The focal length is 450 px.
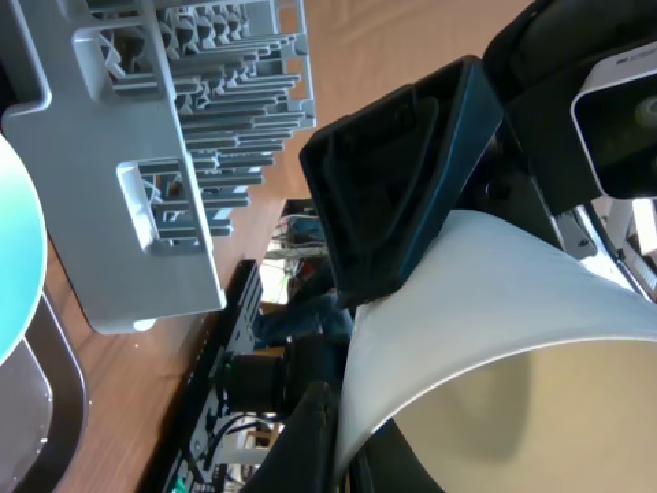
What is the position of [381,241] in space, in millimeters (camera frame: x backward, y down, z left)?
(-102, -1, -12)

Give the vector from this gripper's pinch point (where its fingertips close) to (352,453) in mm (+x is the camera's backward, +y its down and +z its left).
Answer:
(30, -3, -3)

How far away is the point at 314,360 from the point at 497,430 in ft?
1.129

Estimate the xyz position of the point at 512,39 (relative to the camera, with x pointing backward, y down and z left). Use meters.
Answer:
(-0.198, -0.093, -0.083)

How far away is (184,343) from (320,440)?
0.426m

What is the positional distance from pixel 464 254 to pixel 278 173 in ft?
2.637

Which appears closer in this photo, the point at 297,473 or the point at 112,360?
the point at 297,473

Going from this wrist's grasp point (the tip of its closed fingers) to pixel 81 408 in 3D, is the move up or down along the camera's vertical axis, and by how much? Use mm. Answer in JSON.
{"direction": "down", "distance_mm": 70}

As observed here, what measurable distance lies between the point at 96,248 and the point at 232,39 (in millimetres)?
398

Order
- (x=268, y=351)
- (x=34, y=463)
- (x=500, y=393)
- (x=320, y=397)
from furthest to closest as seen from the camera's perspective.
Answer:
(x=268, y=351), (x=34, y=463), (x=500, y=393), (x=320, y=397)

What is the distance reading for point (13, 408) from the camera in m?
0.248

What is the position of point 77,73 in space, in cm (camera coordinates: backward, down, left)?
(-23.3, -9.1, 13.2)

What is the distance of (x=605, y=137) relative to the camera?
14.4 centimetres

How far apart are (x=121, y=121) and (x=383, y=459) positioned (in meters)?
0.242

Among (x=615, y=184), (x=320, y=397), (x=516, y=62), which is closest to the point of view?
(x=320, y=397)

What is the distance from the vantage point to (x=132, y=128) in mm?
246

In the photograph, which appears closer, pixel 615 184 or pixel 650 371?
pixel 650 371

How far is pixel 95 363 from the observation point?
32.2 cm

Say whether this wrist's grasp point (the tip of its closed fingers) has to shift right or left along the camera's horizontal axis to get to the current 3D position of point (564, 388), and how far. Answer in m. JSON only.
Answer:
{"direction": "right", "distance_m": 0.056}

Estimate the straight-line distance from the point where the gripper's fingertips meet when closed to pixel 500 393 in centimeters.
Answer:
4.9

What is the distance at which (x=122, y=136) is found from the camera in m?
0.249

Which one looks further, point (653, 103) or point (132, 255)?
point (132, 255)

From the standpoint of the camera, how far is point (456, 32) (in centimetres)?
79.5

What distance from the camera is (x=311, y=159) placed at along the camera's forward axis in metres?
0.142

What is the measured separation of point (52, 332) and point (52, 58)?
0.155 metres

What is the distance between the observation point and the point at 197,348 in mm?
493

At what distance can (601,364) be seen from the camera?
9.7cm
